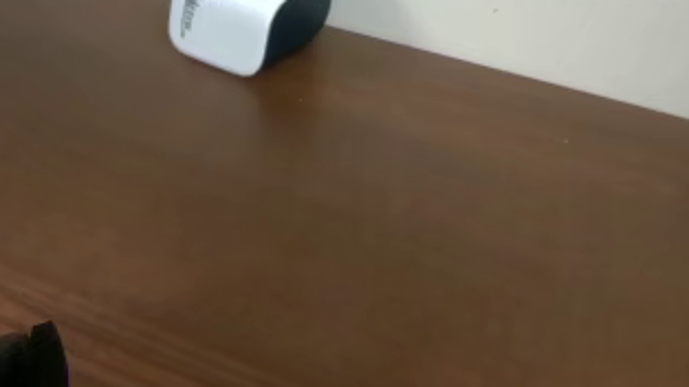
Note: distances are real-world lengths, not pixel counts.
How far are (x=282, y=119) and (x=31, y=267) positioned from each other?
0.654ft

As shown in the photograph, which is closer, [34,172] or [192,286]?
[192,286]

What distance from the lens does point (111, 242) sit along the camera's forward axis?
1.248 ft

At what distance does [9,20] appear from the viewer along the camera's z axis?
0.58m

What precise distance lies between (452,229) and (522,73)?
25.5 centimetres

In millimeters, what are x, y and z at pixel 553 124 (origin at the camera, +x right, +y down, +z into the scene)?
(165, -54, 549)

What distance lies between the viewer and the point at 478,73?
0.61 m

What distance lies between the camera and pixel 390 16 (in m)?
0.64

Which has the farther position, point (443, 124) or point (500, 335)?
point (443, 124)

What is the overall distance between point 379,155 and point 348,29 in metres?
0.22

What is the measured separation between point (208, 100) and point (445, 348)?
0.868ft

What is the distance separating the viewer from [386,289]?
1.233 feet

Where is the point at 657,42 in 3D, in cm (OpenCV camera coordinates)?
(26.1, -12.5, 56.7)

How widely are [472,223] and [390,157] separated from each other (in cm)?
8.1

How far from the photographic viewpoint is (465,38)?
623mm

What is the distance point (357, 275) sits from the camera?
0.38 meters

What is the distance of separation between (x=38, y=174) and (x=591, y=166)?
361 millimetres

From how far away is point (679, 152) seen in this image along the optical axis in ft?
1.76

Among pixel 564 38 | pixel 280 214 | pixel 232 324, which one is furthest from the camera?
pixel 564 38

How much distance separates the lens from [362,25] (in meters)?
0.65

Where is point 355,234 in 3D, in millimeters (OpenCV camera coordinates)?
(7, 22, 409)

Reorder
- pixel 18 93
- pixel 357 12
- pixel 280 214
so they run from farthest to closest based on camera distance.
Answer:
pixel 357 12 > pixel 18 93 > pixel 280 214

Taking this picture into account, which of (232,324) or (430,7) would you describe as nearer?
(232,324)
